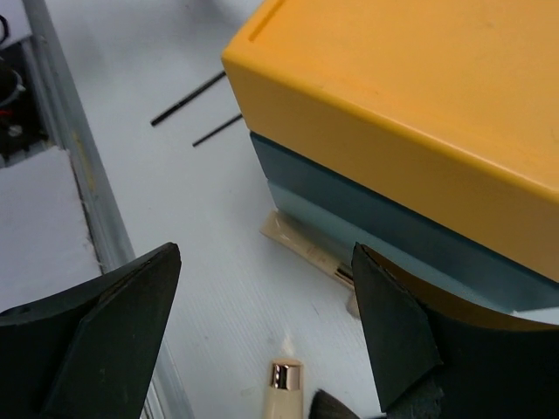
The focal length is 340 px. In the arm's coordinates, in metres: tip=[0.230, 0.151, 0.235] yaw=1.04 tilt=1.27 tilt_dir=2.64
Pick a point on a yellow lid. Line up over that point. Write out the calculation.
Yellow lid: pixel (425, 100)
Going straight down, the gripper lands at: (294, 309)
Error right in the image ~ 0.075 m
Error up in the image ~ 0.068 m
Image right, in the arm's axes = (cos(yaw), sin(yaw)) = (cos(1.04), sin(1.04)) = (0.506, 0.862)
Image up, in the arm's axes = (-sin(yaw), cos(yaw)) = (-0.862, 0.506)
Move = error right * image right + error up * image up = 0.075 * (0.506, 0.862) + 0.068 * (-0.862, 0.506) = (-0.021, 0.099) m
Target = tip + move = (0.230, 0.151) + (-0.021, 0.099) = (0.209, 0.250) m
Length of the move = sqrt((-0.021)**2 + 0.099**2) = 0.101 m
Lined up already (within 0.02 m)? 0.101 >= 0.02, so no
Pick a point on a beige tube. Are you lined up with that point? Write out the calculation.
Beige tube: pixel (284, 392)
Going straight down, the gripper lands at: (294, 309)
Error right in the image ~ -0.007 m
Error up in the image ~ -0.076 m
Image right, in the arm's axes = (cos(yaw), sin(yaw)) = (cos(1.04), sin(1.04)) = (0.506, 0.862)
Image up, in the arm's axes = (-sin(yaw), cos(yaw)) = (-0.862, 0.506)
Move = error right * image right + error up * image up = -0.007 * (0.506, 0.862) + (-0.076) * (-0.862, 0.506) = (0.062, -0.044) m
Target = tip + move = (0.230, 0.151) + (0.062, -0.044) = (0.292, 0.107) m
Length of the move = sqrt(0.062**2 + (-0.044)**2) = 0.076 m
Lined up (within 0.02 m)? 0.076 >= 0.02, so no
